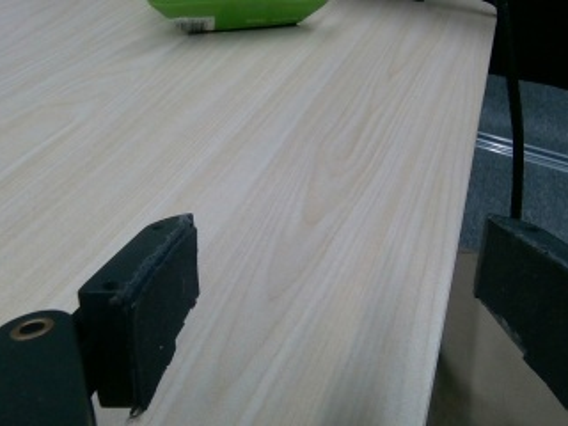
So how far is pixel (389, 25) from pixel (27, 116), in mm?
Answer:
286 mm.
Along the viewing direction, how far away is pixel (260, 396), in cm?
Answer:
13.4 cm.
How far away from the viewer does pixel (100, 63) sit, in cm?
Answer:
28.5 cm.
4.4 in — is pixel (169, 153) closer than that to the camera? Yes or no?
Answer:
No.
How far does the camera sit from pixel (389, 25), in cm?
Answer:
33.3 cm.
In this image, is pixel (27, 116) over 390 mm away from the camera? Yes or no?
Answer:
No.
